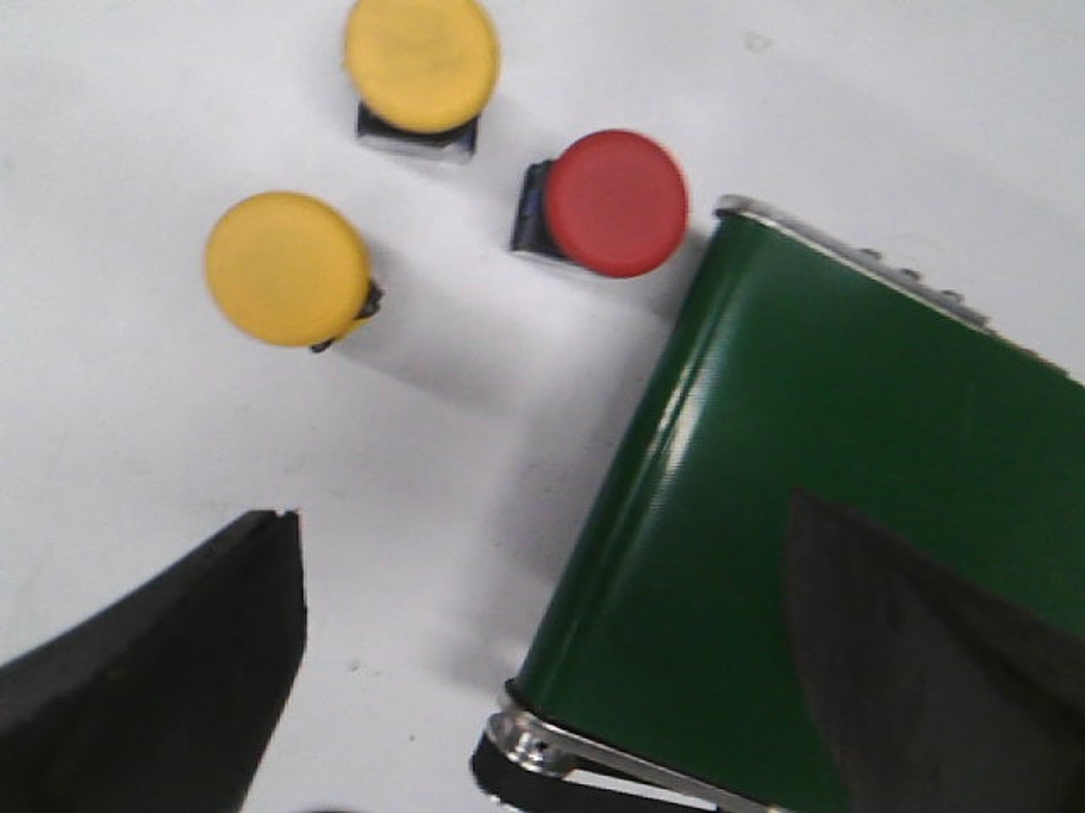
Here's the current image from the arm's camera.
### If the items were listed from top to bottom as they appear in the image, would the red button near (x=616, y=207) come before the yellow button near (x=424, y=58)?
no

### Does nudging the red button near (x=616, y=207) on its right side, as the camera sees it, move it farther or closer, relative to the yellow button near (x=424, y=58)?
closer

